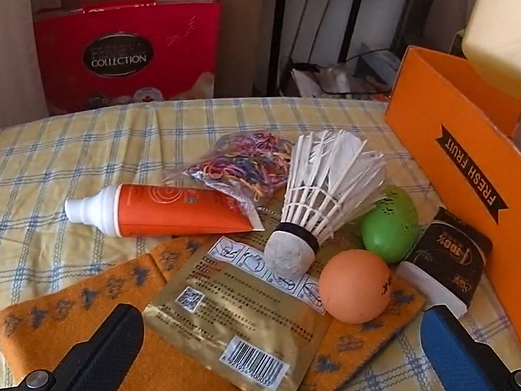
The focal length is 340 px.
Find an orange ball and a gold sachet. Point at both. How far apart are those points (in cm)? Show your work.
Orange ball: pixel (353, 286), depth ~ 15.5 cm
Gold sachet: pixel (247, 318), depth ~ 16.6 cm
Gap across the image ~ 5.5 cm
Depth gap = 16.6 - 15.5 = 1.1 cm
Straight-line distance = sqrt(gap across the image**2 + depth gap**2) = sqrt(5.5**2 + 1.1**2) = 5.6 cm
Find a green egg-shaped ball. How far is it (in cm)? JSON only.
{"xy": [389, 223], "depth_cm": 20.5}
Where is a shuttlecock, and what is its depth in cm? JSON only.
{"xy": [329, 193], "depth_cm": 17.9}
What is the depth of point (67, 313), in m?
0.147
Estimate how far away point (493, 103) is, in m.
0.368
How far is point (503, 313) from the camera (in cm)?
20.1
